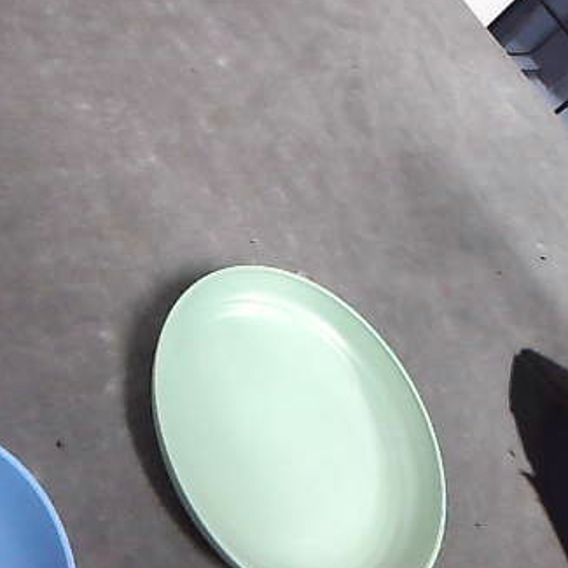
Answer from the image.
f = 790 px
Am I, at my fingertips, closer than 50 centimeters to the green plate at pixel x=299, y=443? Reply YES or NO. YES
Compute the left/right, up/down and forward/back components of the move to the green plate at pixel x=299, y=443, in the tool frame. right by 4.4 centimeters, down by 22.8 centimeters and forward by 27.2 centimeters
